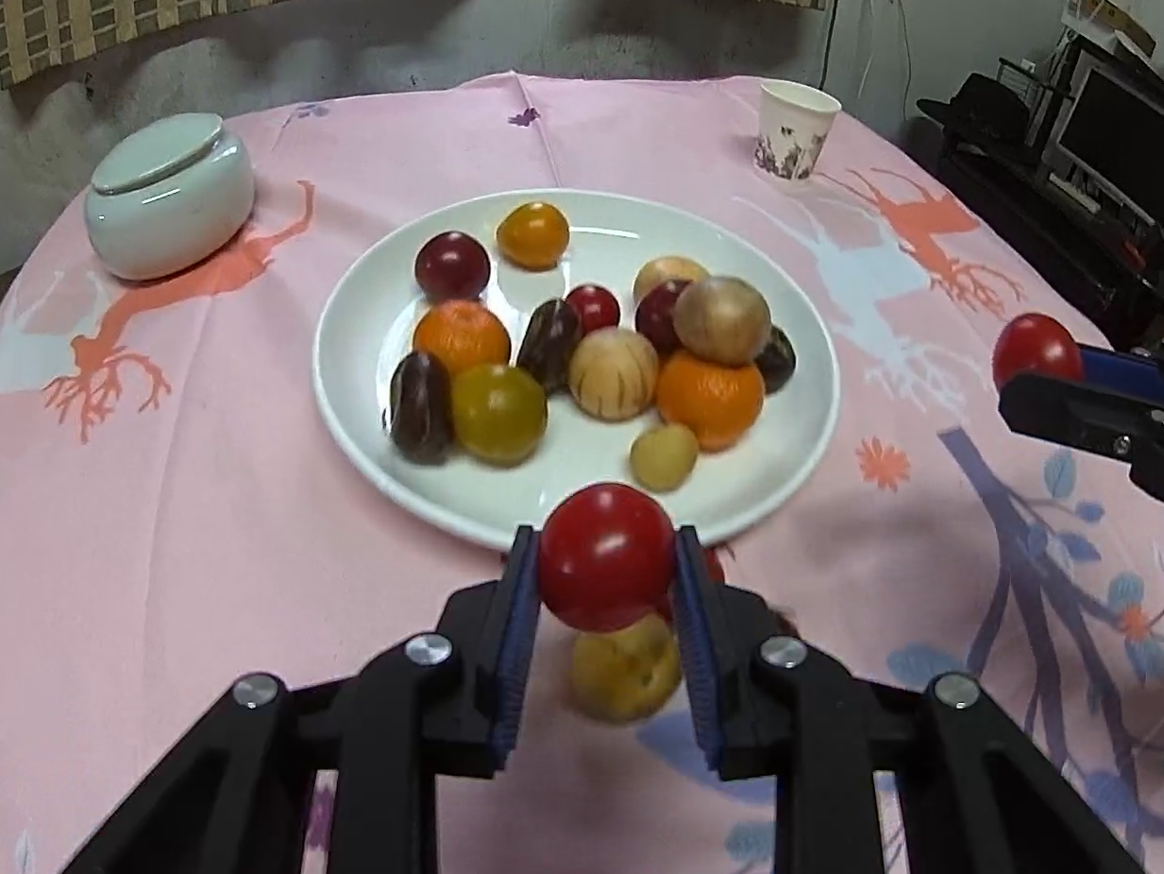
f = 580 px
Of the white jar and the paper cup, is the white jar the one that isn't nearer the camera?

no

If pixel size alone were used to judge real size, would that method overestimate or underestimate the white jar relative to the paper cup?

overestimate

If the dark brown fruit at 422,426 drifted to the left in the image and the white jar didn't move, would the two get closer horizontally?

yes

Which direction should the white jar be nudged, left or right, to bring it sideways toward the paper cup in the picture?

right

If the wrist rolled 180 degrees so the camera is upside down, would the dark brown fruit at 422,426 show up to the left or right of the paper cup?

right

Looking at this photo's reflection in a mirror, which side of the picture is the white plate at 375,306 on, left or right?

right

